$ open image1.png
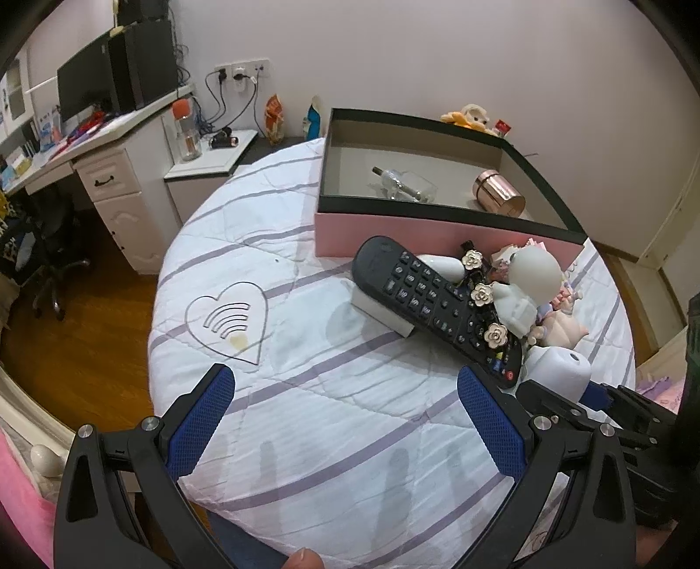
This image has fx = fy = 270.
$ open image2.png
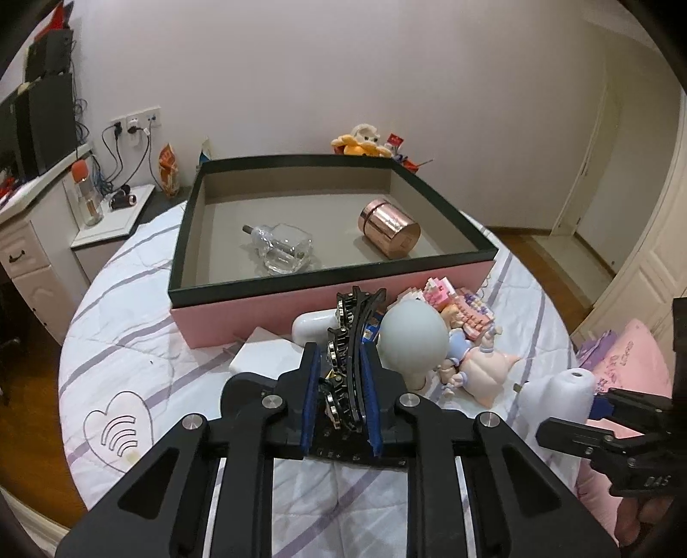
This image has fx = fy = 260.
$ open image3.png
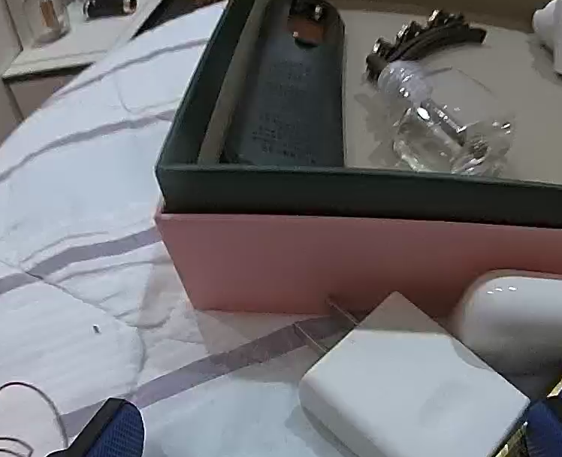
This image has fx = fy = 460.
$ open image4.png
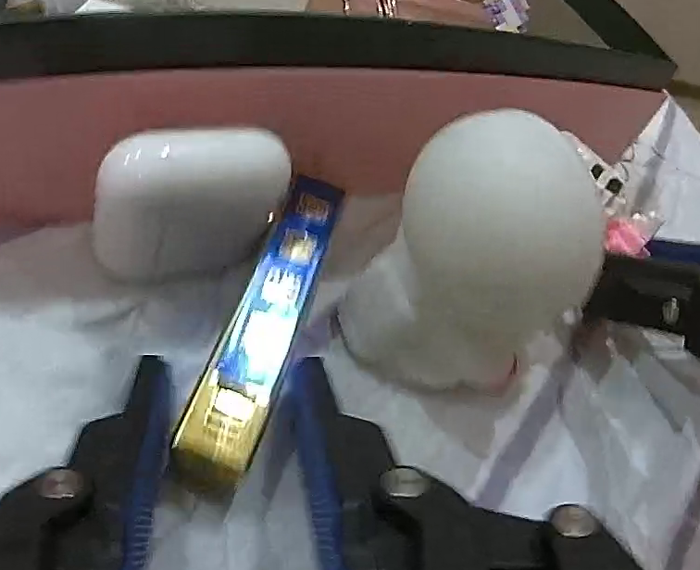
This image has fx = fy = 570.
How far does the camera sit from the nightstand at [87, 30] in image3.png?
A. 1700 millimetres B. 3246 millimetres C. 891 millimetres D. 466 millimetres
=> C. 891 millimetres
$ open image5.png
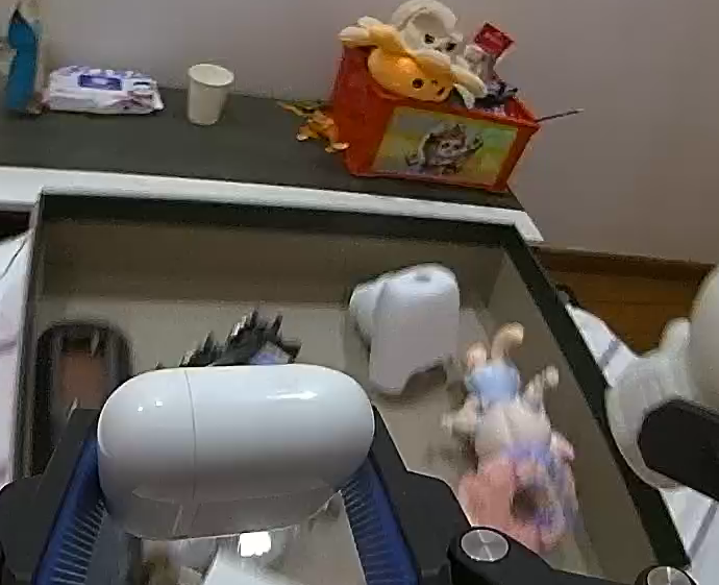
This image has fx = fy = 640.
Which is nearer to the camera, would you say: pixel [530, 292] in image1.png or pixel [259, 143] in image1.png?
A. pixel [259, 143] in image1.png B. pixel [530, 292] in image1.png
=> B. pixel [530, 292] in image1.png
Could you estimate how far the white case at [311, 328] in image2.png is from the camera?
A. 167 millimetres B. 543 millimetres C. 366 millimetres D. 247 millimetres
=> A. 167 millimetres
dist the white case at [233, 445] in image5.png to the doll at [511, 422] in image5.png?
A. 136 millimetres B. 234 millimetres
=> B. 234 millimetres
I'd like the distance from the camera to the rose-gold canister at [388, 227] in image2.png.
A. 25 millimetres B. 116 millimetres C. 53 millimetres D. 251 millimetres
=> D. 251 millimetres
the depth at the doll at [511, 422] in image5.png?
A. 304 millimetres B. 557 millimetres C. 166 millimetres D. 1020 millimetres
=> A. 304 millimetres
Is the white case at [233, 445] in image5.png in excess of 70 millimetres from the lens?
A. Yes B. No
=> A. Yes
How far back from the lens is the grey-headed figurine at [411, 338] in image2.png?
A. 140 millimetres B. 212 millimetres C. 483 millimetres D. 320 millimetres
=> A. 140 millimetres
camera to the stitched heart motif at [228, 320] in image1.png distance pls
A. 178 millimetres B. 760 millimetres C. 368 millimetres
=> A. 178 millimetres
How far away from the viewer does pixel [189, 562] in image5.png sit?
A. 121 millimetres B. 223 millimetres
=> B. 223 millimetres
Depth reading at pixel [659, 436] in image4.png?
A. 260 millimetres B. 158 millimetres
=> B. 158 millimetres
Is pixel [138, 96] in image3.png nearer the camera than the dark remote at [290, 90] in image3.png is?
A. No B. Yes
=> A. No
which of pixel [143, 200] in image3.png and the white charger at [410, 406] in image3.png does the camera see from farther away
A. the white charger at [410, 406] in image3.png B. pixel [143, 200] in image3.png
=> B. pixel [143, 200] in image3.png
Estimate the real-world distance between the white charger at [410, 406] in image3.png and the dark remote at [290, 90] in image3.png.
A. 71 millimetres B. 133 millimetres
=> B. 133 millimetres
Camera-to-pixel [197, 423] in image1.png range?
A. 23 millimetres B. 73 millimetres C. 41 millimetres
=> B. 73 millimetres
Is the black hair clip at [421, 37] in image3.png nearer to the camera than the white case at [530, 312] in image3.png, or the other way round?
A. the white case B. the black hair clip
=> A. the white case
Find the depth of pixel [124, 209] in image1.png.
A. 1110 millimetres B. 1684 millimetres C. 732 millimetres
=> C. 732 millimetres
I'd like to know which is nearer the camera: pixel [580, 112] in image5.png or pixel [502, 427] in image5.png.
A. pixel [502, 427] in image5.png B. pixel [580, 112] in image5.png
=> A. pixel [502, 427] in image5.png
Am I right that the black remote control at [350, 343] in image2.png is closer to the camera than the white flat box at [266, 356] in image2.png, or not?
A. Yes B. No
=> A. Yes
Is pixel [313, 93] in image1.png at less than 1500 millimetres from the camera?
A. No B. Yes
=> B. Yes
